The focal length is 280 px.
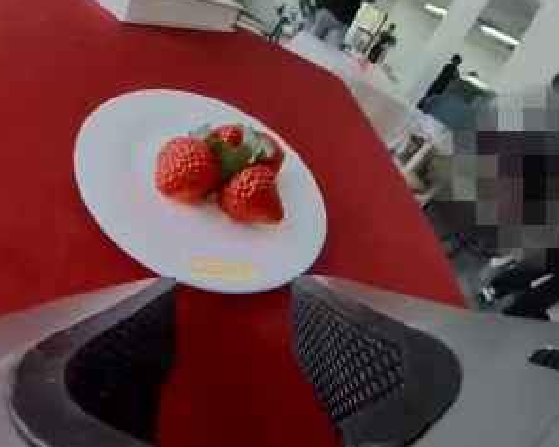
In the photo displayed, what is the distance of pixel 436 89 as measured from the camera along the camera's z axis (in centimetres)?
294.3

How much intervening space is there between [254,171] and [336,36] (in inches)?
84.85

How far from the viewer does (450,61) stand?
2642mm

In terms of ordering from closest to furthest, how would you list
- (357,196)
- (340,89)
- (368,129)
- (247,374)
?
(247,374)
(357,196)
(368,129)
(340,89)

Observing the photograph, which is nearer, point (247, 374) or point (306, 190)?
point (247, 374)

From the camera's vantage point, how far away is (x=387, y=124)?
4.582 feet

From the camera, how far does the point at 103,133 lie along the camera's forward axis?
0.430 feet

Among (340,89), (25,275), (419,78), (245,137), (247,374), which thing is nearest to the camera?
(25,275)

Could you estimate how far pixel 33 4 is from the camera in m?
0.166

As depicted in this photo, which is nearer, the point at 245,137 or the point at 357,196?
the point at 245,137

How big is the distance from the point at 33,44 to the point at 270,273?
0.244m

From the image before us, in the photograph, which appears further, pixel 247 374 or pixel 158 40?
pixel 158 40

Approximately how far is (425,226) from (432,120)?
2.185 metres

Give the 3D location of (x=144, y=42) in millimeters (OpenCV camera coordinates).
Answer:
(-137, -182, 232)

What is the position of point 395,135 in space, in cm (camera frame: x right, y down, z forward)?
(62.8, -44.0, 146.1)

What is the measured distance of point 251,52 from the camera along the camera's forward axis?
37.1 cm

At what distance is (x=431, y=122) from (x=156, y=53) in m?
2.263

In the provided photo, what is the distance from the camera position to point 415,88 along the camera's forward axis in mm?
2948

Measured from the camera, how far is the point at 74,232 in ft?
0.354

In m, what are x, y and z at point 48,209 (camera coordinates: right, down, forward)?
(-0.101, 0.000, 0.104)

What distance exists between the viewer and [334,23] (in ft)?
5.606

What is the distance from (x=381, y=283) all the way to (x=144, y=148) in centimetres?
17.1

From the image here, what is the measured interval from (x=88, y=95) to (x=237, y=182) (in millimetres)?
125
